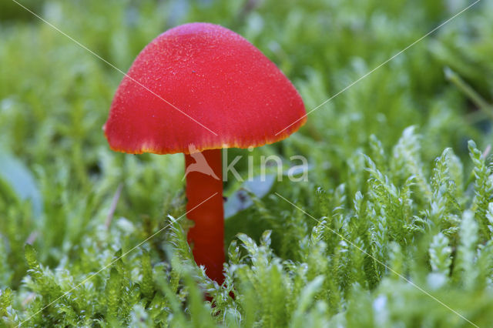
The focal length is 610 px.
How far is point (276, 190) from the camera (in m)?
0.098
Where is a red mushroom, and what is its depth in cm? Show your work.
Pixel: (203, 115)
Opposite edges: (201, 23), (210, 277)
Span in pixels = sqrt((210 - 201)^2 + (277 - 23)^2) = 254 px
Physical span ≈ 3.3 cm
Distance from the camera = focal length * physical span / span in pixels = 610 * 3.3 / 254 = 7.9 cm
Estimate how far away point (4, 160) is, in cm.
11.5
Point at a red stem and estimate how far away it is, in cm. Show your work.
Pixel: (206, 211)
Opposite edges: (202, 152), (212, 279)
Span in pixels = sqrt((212 - 202)^2 + (279 - 152)^2) = 127 px
Physical span ≈ 1.8 cm
Distance from the camera = focal length * physical span / span in pixels = 610 * 1.8 / 127 = 8.6 cm
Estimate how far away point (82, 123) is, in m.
0.130
